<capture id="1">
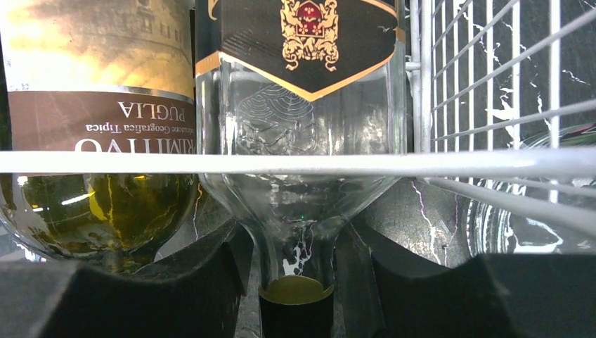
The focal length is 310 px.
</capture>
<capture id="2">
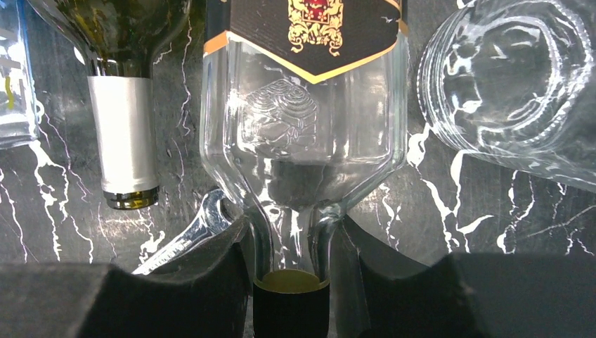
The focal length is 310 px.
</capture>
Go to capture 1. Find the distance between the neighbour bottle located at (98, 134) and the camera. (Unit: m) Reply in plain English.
0.100 metres from the camera.
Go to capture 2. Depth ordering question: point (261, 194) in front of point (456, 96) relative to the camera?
yes
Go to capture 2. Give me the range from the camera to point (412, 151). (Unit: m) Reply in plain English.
The camera is 0.194 metres from point (412, 151).
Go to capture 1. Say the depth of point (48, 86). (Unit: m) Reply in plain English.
Somewhere near 0.094 metres.
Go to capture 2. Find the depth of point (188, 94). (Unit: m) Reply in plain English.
0.197 metres.
